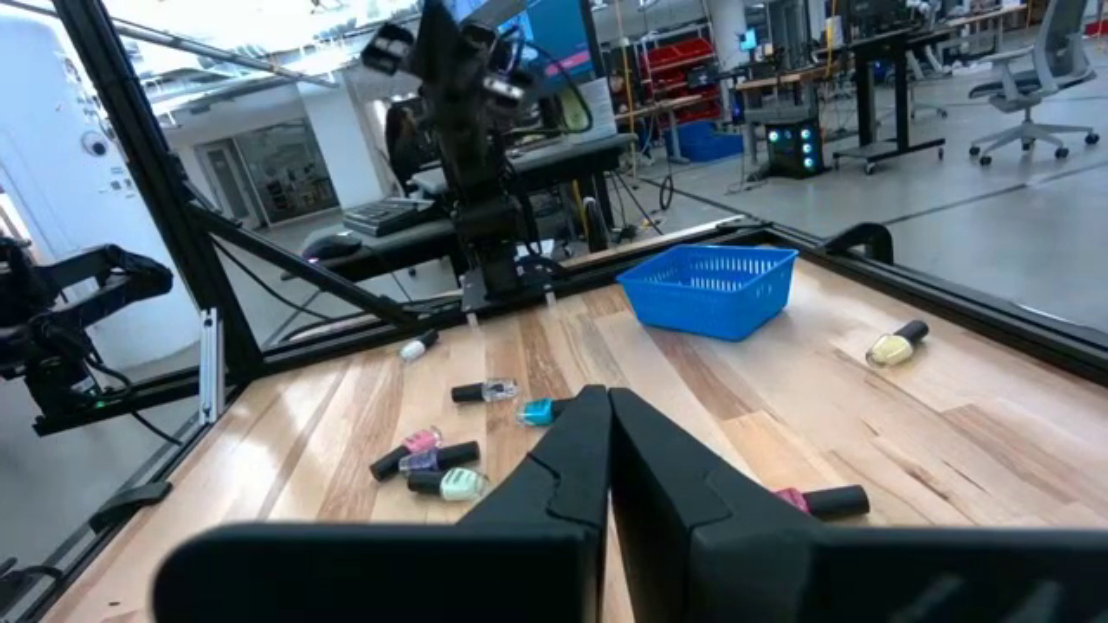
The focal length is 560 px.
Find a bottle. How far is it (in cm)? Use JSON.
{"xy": [459, 485], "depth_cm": 39.9}
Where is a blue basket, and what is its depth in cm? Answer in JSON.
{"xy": [710, 291], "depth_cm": 50.3}
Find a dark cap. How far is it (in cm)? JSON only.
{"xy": [425, 481], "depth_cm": 41.2}
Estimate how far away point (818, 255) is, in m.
0.648
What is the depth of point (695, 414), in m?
0.431
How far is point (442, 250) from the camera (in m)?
1.134
